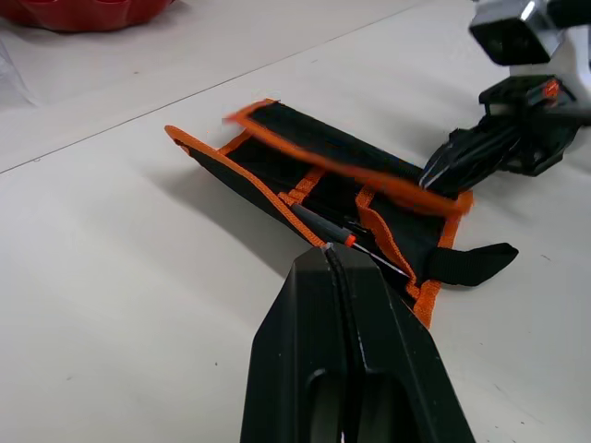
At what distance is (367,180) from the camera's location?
0.757 ft

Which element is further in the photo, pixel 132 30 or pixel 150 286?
pixel 132 30

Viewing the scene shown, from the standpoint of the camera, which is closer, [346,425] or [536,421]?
[346,425]

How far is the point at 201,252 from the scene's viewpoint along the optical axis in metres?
0.199

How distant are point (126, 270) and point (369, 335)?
16.0cm

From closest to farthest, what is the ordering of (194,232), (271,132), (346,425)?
(346,425) → (194,232) → (271,132)

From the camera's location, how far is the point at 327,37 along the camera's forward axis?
16.94 inches

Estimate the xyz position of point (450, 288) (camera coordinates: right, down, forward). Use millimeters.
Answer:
(84, 37, 197)

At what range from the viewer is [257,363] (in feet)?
0.207

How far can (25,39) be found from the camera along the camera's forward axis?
1.166 ft

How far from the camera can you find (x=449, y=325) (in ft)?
0.591

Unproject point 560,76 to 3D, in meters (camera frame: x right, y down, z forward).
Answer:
(0.167, -0.091, 0.226)

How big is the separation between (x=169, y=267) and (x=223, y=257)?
0.028 m

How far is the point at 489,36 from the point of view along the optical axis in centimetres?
22.5

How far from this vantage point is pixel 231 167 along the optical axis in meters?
0.198

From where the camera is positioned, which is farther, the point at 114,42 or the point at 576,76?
the point at 114,42

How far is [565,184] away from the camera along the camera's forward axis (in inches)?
10.49

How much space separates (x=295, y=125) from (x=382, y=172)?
0.074 m

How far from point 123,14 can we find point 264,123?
22.5cm

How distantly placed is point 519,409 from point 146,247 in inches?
7.66

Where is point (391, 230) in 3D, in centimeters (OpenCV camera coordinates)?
(5.8, 0.6, 21.8)

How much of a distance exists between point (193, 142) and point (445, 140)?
0.202m

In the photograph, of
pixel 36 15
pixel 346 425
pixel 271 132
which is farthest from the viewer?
pixel 36 15
